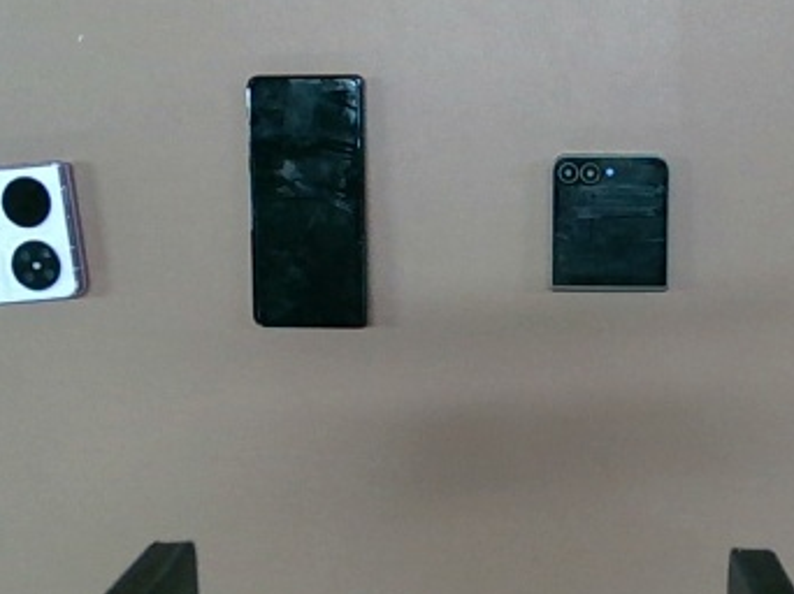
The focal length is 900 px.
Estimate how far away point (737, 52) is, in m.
0.539
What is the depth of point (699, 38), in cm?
53.9
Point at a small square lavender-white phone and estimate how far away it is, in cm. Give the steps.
Location: (17, 230)
Edge pixels: (8, 169), (24, 300)
Size in pixels = √((24 - 8)² + (300 - 169)²) = 132 px
True size ≈ 8.3 cm
Depth = focal length × true size / size in pixels = 900 × 8.3 / 132 = 56.6 cm
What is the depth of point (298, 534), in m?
0.590
